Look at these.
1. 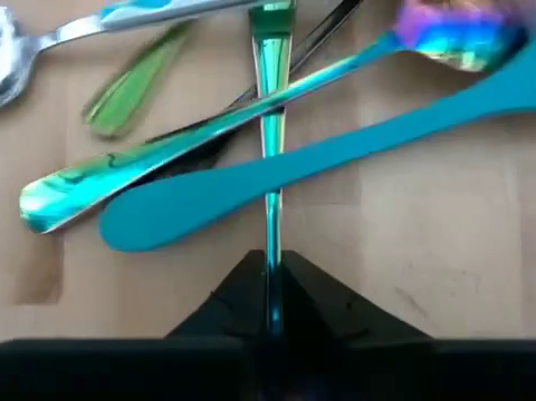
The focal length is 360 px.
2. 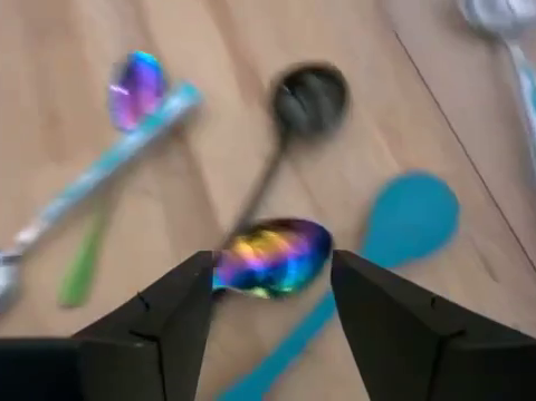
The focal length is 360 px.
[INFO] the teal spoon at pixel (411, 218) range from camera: 184 mm.
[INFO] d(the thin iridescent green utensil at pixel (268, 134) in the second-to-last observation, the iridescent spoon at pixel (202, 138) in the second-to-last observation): 19 mm.
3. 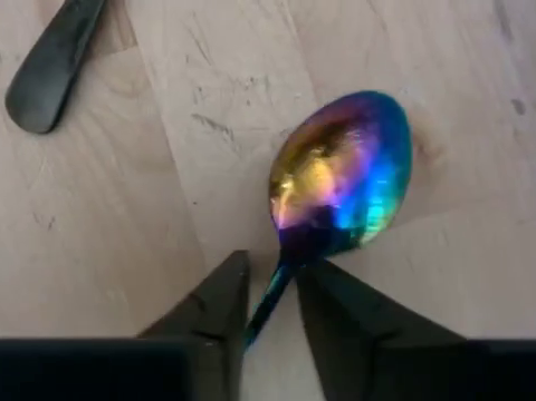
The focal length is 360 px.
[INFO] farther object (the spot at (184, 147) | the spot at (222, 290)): The spot at (184, 147).
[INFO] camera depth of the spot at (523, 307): 112 mm.
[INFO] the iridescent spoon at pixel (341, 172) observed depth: 87 mm.
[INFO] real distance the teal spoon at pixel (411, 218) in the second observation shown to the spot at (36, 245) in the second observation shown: 195 mm.
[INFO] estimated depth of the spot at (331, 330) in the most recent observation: 80 mm.
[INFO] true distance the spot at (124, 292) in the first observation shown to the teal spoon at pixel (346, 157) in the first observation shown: 75 mm.
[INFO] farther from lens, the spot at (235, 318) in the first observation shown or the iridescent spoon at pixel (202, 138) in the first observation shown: The iridescent spoon at pixel (202, 138) in the first observation shown.
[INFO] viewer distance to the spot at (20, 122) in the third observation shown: 94 mm.
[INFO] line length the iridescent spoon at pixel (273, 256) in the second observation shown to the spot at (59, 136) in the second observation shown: 147 mm.
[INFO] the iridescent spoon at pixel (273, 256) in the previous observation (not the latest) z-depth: 171 mm.
